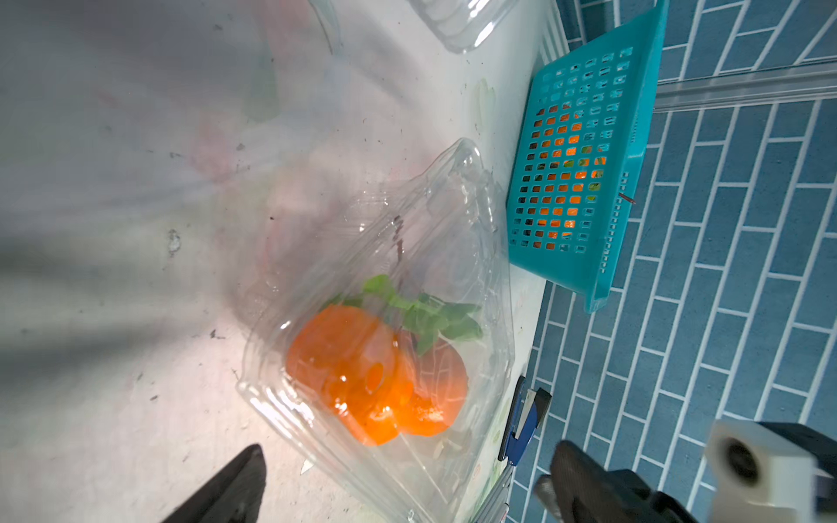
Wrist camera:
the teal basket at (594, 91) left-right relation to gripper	right
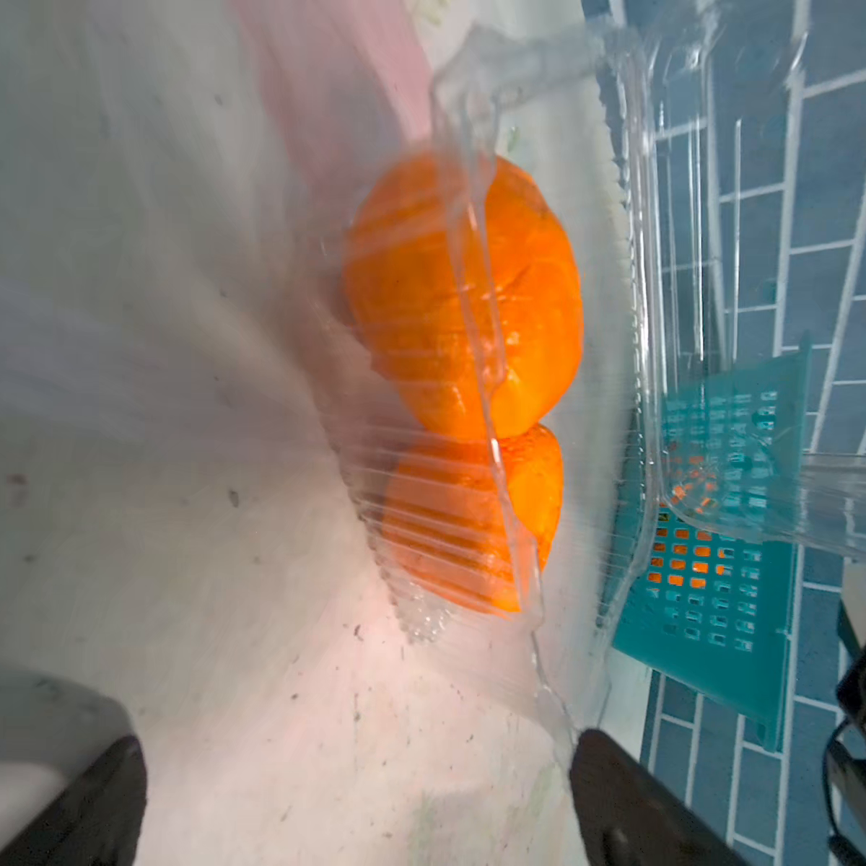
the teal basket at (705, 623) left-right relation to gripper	right
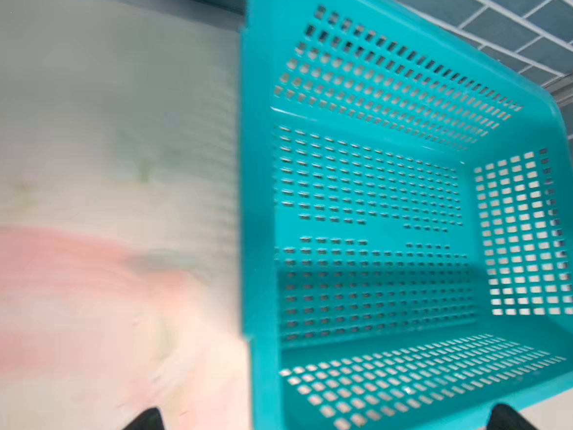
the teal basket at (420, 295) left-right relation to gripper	right
